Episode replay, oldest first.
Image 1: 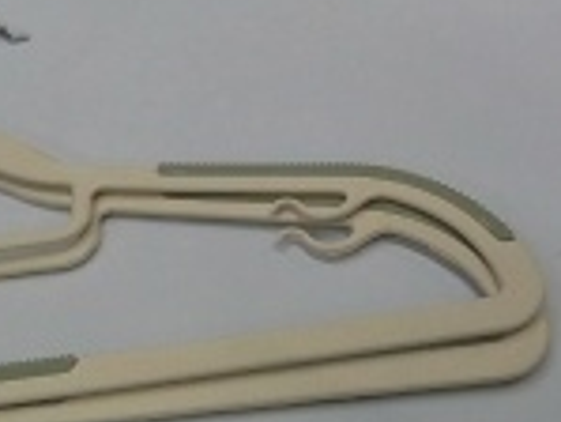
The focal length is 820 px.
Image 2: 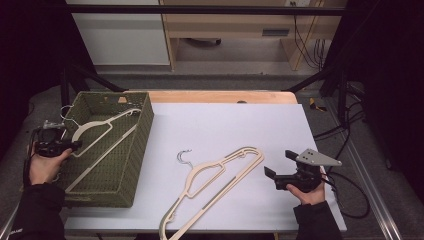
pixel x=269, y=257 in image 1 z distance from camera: 25.9 cm
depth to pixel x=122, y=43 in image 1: 34.9 cm
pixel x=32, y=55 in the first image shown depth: 34.8 cm
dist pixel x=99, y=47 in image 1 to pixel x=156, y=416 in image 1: 18.2 cm
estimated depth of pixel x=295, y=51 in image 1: 33.4 cm
